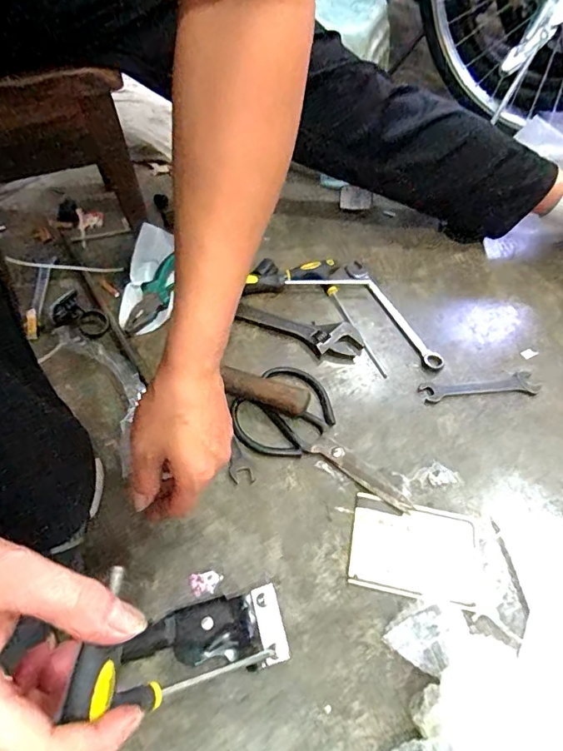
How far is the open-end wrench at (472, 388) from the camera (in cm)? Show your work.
Opposite edges: (418, 393), (533, 382)
Physical size parallel to the image plane ~ 14.6 cm
Size in the image = sqrt((533 - 418)**2 + (393 - 382)**2) = 116 px
Focal length ~ 470 px
Distance = focal length * physical size / size in the image = 470 * 14.6 / 116 = 59.2 cm
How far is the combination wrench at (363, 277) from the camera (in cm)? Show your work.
Opposite edges: (348, 264), (440, 371)
Physical size parallel to the image plane ~ 19.6 cm
Size in the image = sqrt((440 - 348)**2 + (371 - 264)**2) = 141 px
Distance = focal length * physical size / size in the image = 470 * 19.6 / 141 = 65.3 cm
